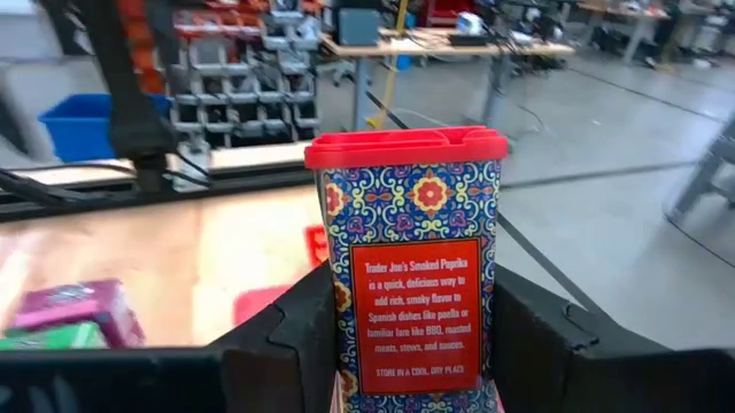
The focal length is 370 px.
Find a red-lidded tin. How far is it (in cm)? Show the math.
Pixel: (409, 181)
Edge pixels: (332, 269), (493, 269)
Size in the image = 493 - 332 = 161 px
Real size ≈ 3.7 cm
Depth = focal length × real size / size in the image = 370 × 3.7 / 161 = 8.5 cm
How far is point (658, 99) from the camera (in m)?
4.067
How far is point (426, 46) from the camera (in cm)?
222.8
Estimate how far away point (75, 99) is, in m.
2.116
